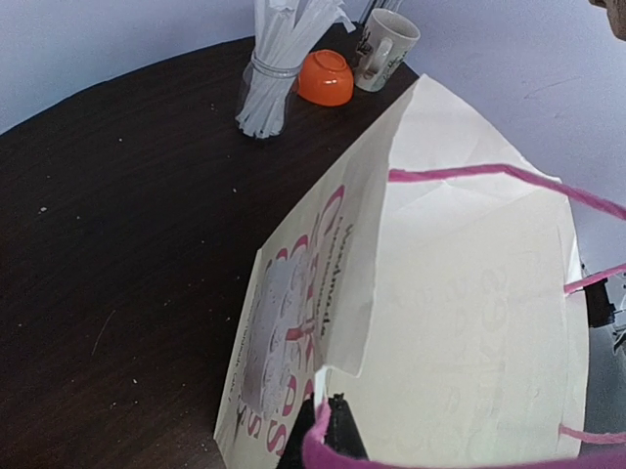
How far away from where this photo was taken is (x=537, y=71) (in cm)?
49.9

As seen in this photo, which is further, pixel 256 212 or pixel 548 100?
pixel 548 100

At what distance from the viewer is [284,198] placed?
414 mm

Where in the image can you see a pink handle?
(391, 465)

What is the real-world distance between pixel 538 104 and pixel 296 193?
538 millimetres

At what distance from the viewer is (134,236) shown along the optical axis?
13.08 inches

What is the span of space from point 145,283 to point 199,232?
8.6cm

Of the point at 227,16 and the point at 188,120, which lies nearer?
the point at 188,120

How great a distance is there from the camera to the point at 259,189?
1.344 feet

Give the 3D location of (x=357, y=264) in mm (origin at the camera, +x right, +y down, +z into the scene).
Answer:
(10, 6, 96)

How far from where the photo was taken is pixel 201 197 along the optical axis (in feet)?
1.240

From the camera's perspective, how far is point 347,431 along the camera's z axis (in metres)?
0.072

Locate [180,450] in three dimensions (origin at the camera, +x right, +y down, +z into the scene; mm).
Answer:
(-142, 207, 263)

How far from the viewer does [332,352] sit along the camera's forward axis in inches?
3.48

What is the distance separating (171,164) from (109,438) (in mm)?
328

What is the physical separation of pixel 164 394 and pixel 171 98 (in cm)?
39.8

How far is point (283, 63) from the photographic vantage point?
0.329 metres

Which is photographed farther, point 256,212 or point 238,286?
point 256,212
